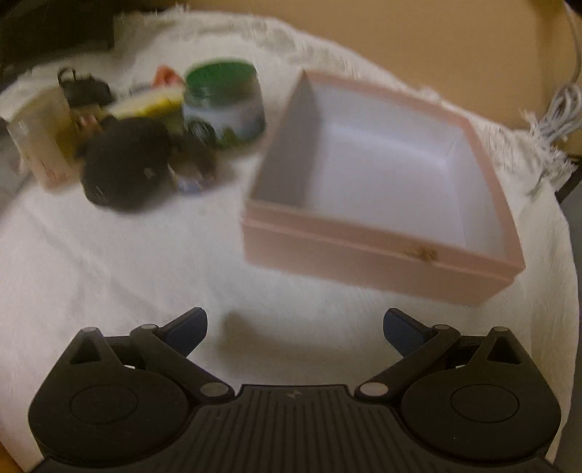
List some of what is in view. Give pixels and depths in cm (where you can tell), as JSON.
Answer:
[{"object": "white cable", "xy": [560, 112]}, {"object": "green-lidded jar", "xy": [224, 105], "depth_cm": 19.2}, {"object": "open pink box", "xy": [378, 251], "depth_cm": 15.4}]

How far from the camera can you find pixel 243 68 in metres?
0.199

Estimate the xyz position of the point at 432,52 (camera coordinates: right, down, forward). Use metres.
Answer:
(0.157, -0.231, 0.227)

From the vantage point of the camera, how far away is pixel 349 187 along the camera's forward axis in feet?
0.823

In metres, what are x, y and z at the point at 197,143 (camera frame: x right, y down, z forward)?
(-0.086, -0.088, 0.205)

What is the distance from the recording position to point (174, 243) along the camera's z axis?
20.1 centimetres

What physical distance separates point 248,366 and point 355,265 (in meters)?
0.096

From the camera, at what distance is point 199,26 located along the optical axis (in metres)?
0.253

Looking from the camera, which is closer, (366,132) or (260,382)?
(260,382)

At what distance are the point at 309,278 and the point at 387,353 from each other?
80mm

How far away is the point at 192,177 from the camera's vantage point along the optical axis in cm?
20.8

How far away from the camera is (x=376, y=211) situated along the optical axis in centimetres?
24.1

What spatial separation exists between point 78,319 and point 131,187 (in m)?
0.114

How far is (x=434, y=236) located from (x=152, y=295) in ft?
0.814

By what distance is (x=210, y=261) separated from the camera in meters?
0.197

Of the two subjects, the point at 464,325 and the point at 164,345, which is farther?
the point at 464,325

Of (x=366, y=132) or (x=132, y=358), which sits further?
(x=366, y=132)

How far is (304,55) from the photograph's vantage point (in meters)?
0.259
